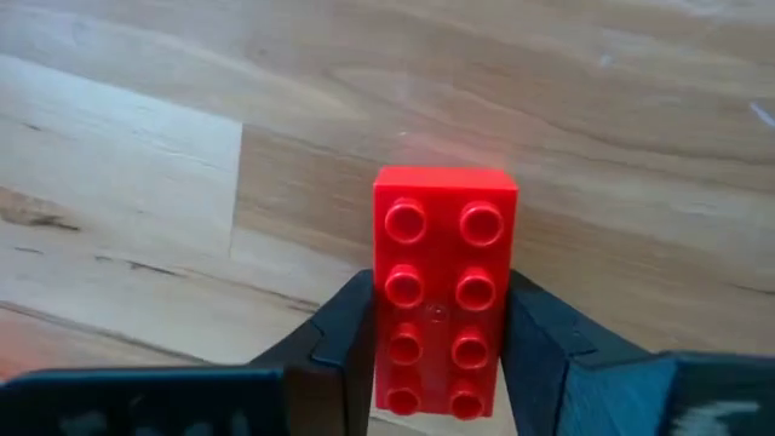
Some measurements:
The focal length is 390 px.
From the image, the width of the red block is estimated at 0.029 metres.
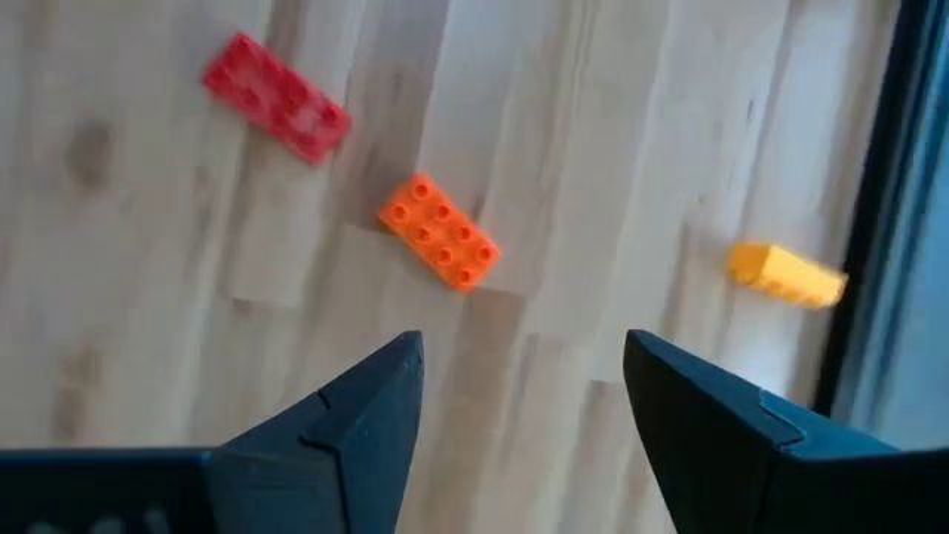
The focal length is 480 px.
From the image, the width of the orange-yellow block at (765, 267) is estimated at 0.030 metres.
